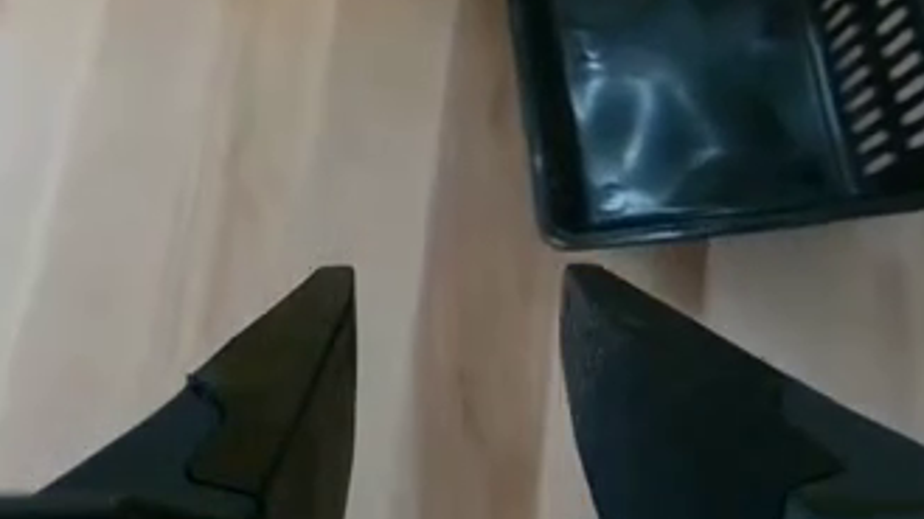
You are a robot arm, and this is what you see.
Where, right or left, would the black basket at pixel (737, 71) be in a top-bottom flipped copy of the picture?
right
Does the black basket at pixel (737, 71) appear somewhere other than left of the photo's centre?
yes
